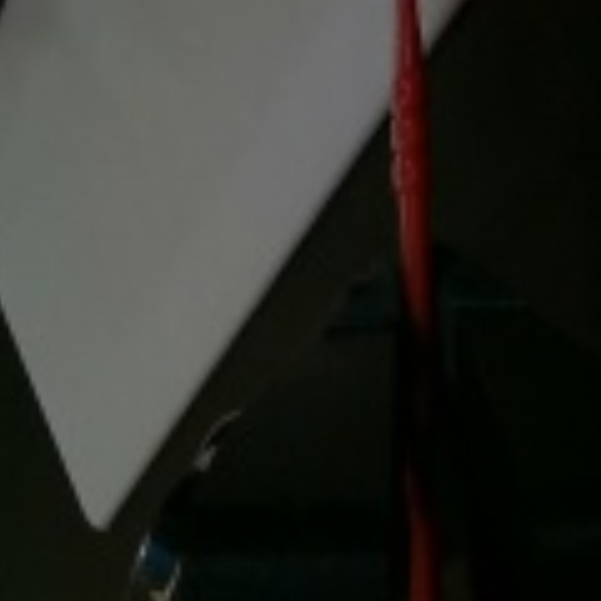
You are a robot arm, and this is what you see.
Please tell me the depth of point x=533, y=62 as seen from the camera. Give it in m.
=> The distance between the lens and point x=533, y=62 is 0.166 m.
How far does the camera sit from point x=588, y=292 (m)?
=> Looking through the camera, point x=588, y=292 is about 0.165 m away.
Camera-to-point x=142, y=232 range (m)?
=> The camera's distance to point x=142, y=232 comes out to 0.256 m.
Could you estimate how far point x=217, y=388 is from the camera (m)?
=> Measured from the camera, point x=217, y=388 is 0.244 m away.
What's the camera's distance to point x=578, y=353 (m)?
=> The camera sees point x=578, y=353 at a depth of 0.098 m.
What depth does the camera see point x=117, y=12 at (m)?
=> Point x=117, y=12 lies at roughly 0.252 m from the camera.
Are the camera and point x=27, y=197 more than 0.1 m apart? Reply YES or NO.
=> YES
